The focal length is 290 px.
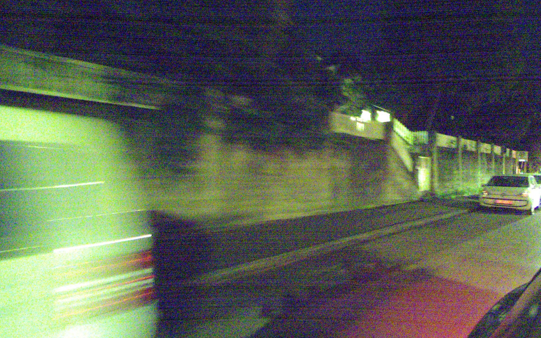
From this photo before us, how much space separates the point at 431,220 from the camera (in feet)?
29.0

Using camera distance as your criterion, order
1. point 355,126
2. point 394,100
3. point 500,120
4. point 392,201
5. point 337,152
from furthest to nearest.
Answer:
point 500,120 > point 394,100 > point 392,201 > point 355,126 > point 337,152

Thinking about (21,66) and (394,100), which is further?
(394,100)

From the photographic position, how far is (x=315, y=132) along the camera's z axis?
8385 mm

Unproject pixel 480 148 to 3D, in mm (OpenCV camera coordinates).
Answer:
(13926, -1294, 19763)

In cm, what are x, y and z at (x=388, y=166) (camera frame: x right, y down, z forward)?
(461, -8, 1157)

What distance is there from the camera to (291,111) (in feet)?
24.5

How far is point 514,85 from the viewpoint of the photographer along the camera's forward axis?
874 inches

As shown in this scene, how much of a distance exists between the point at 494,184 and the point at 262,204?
10331mm

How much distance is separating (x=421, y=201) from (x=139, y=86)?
12046 mm

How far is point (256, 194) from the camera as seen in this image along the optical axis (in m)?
7.23

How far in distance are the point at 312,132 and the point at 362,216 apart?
9.02ft

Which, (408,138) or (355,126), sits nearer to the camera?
(355,126)

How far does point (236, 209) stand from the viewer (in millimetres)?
6814

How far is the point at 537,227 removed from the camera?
8.09m

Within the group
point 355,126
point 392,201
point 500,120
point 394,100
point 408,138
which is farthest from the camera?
point 500,120

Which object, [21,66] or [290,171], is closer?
[21,66]

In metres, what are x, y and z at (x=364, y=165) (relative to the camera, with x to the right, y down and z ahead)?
(3.30, -0.12, 10.43)

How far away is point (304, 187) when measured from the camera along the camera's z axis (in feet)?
27.6

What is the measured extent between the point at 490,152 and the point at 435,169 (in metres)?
9.74

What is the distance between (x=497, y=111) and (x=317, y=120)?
85.2 feet

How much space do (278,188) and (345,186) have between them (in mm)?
2971

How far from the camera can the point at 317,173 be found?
879 centimetres
